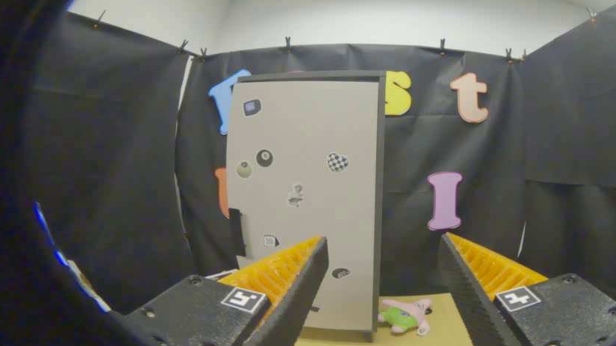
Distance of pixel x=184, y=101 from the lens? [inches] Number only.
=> 49.7
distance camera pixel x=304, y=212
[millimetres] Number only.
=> 579
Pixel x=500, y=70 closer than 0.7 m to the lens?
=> No.
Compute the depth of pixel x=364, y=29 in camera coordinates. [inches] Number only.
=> 44.8
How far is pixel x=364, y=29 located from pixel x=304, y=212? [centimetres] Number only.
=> 122.3
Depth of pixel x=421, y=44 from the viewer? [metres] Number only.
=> 1.028
